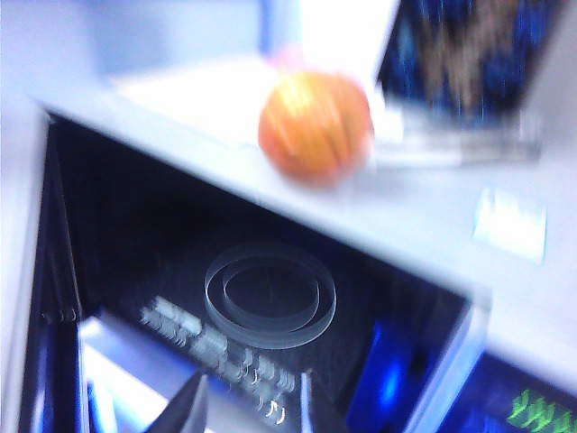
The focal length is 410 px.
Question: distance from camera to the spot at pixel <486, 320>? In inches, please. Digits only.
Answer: 7.8

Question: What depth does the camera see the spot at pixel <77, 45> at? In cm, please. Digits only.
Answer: 52.9

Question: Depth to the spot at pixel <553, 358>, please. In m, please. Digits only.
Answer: 0.183

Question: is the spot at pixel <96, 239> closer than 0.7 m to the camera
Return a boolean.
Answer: true

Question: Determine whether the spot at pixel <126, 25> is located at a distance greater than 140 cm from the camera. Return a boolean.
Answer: false

